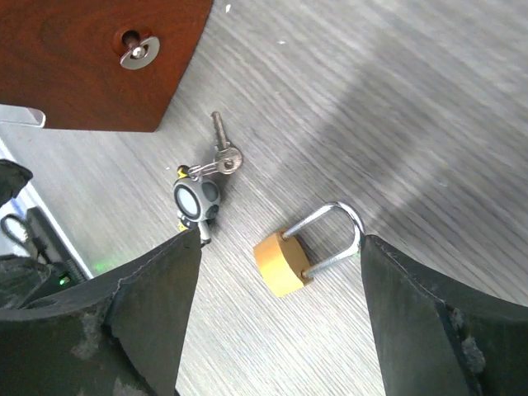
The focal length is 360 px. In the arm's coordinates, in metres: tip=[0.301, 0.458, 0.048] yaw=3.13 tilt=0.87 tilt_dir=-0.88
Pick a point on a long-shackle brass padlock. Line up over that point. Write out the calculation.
Long-shackle brass padlock: at (288, 271)
Spot straight below the gripper: (315, 221)
Gap right in the image ≈ -0.005 m
Gap up in the image ≈ -0.023 m
Image right, in the arm's axes = (cos(yaw), sin(yaw)) = (cos(3.13), sin(3.13)) = (-1.000, 0.012)
Image up, in the arm's axes = (-sin(yaw), cos(yaw)) = (-0.012, -1.000)
Move = gap right × image right + gap up × image up = -0.005 × (-1.000, 0.012) + (-0.023) × (-0.012, -1.000) = (0.005, 0.023) m
Goal = tip + move = (0.301, 0.458) + (0.005, 0.023) = (0.306, 0.481) m
Distance to move = √(0.005² + 0.023²) = 0.024 m
Lined up to begin with (within 0.02 m)? 0.024 ≥ 0.02, so no
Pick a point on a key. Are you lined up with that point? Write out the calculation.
Key: at (229, 157)
Spot straight below the gripper: (315, 221)
Gap right in the image ≈ -0.054 m
Gap up in the image ≈ 0.026 m
Image right, in the arm's axes = (cos(yaw), sin(yaw)) = (cos(3.13), sin(3.13)) = (-1.000, 0.012)
Image up, in the arm's axes = (-sin(yaw), cos(yaw)) = (-0.012, -1.000)
Move = gap right × image right + gap up × image up = -0.054 × (-1.000, 0.012) + 0.026 × (-0.012, -1.000) = (0.054, -0.027) m
Goal = tip + move = (0.301, 0.458) + (0.054, -0.027) = (0.355, 0.431) m
Distance to move = √(0.054² + (-0.027)²) = 0.060 m
Lined up (within 0.02 m)? 0.060 ≥ 0.02, so no
